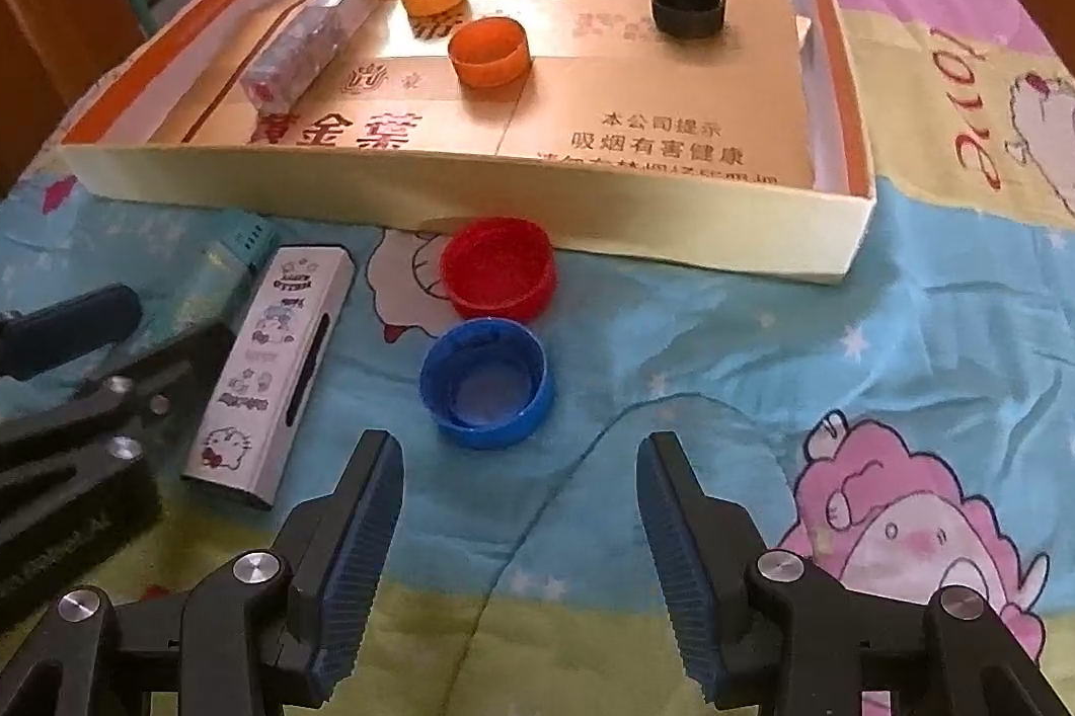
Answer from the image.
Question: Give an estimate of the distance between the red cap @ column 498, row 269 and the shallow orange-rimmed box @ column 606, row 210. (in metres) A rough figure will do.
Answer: The distance is about 0.03 m.

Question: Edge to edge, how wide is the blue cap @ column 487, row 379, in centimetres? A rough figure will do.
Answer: 3 cm

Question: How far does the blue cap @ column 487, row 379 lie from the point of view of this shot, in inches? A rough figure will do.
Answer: Depth: 6 in.

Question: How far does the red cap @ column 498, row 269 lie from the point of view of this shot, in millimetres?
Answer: I'd estimate 171 mm.

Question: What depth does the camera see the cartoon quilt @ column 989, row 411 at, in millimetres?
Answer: I'd estimate 127 mm.

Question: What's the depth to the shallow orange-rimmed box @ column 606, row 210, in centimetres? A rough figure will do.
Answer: The depth is 16 cm.

